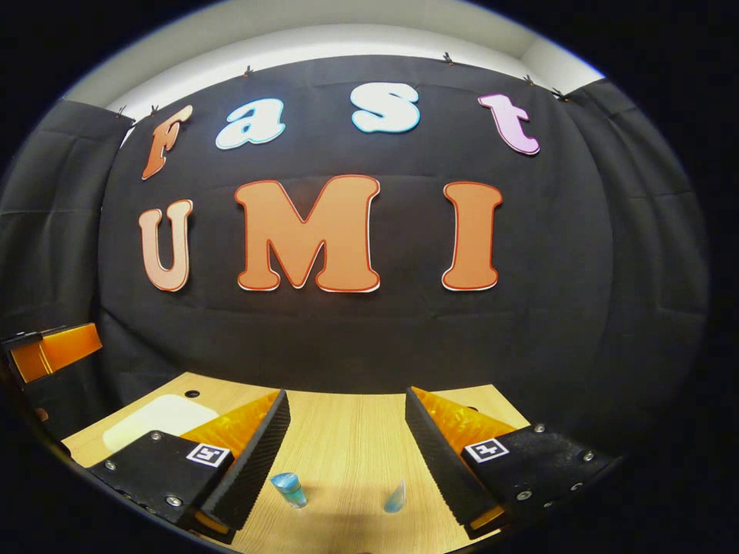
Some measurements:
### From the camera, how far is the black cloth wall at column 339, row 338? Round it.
The camera is 0.60 m from the black cloth wall at column 339, row 338.

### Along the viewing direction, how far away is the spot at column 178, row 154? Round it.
Estimated at 0.48 m.

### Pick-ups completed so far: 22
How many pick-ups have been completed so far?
22 pick-ups

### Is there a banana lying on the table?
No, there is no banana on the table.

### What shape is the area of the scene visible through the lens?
It is rounded, with curved dark edges like a fisheye view.

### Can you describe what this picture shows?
A fisheye view shows a two-jawed gripper over a light wooden table with two small bluish objects on it, in front of a black cloth with large letters spelling "Fast UMI".

